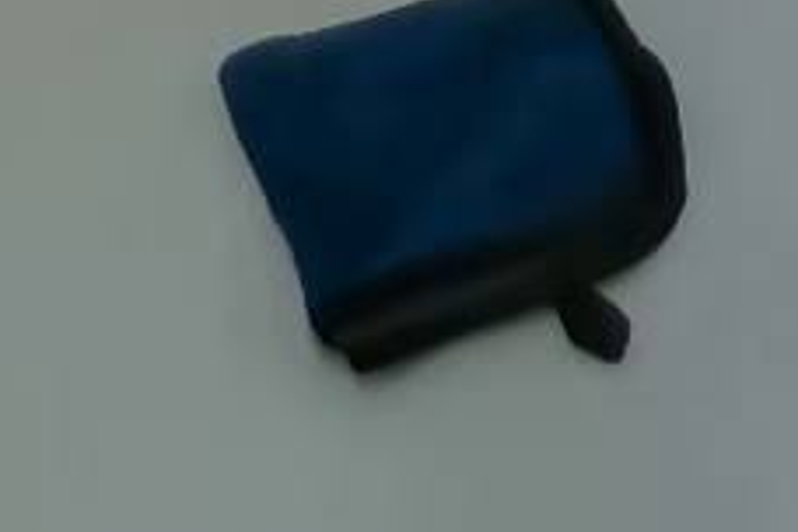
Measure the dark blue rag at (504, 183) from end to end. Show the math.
Real size ≈ 11.2 cm
Edges: (288, 240), (680, 137)
Size in pixels = sqrt((680 - 288)^2 + (240 - 137)^2) = 405 px
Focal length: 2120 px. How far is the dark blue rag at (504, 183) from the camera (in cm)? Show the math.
Depth = focal length * real size / size in pixels = 2120 * 11.2 / 405 = 58.6 cm
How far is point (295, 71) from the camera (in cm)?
59.2
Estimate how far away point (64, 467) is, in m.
0.55
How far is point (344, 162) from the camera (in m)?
0.57
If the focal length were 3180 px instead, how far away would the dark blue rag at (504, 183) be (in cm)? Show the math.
Depth = focal length * real size / size in pixels = 3180 * 11.2 / 405 = 87.9 cm
